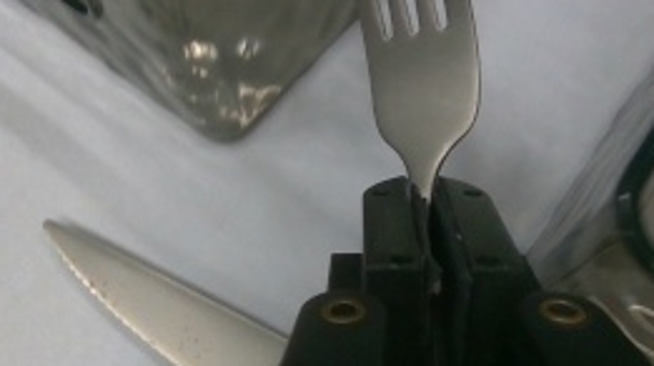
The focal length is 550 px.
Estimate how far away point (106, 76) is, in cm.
16.8
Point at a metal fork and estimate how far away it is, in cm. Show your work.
Position in the image: (424, 53)
Edges: (366, 53), (474, 32)
Apparent size = √((474 - 366)² + (53 - 32)²) = 110 px
Actual size ≈ 2.1 cm
Depth = focal length × actual size / apparent size = 550 × 2.1 / 110 = 10.5 cm
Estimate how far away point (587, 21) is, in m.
0.187
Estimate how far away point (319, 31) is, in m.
0.161
